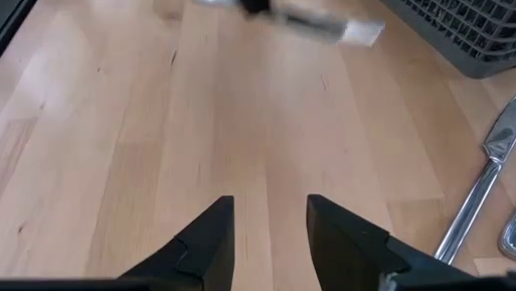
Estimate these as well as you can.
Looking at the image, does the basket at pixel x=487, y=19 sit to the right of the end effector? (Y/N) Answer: Y.
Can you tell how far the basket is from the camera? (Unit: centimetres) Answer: As far as I can tell, the basket is 29.0 centimetres from the camera.
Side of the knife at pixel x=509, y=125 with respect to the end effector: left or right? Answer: In the photo, the knife at pixel x=509, y=125 is found to the right of the gripper.
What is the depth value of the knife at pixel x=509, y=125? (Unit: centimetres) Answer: The camera is separated from the knife at pixel x=509, y=125 by 28.9 centimetres.
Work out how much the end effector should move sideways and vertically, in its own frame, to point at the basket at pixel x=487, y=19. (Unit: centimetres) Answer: To center the basket at pixel x=487, y=19 on the tool axis, the gripper moves 21.2 centimetres to the right and 7.1 centimetres up.
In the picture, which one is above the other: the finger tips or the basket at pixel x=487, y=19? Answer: The basket at pixel x=487, y=19 appears above the finger tips in the picture.
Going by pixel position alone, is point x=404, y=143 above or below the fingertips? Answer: Point x=404, y=143 appears above the fingertips in the frame.
